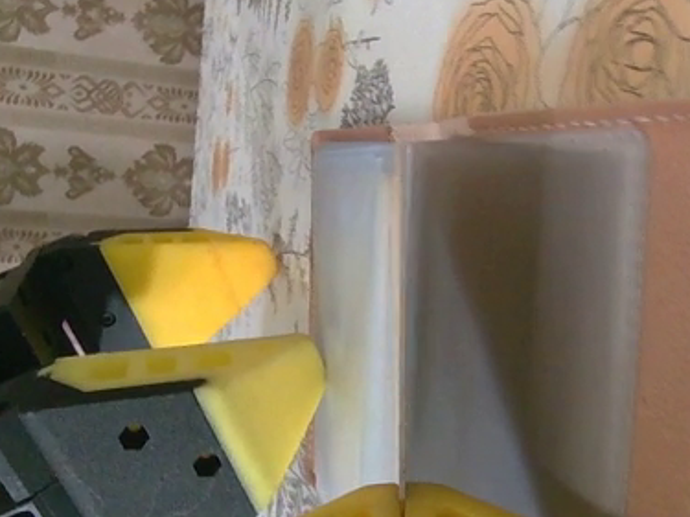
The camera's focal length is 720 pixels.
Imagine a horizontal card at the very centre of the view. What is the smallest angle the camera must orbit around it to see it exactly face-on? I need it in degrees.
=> 72°
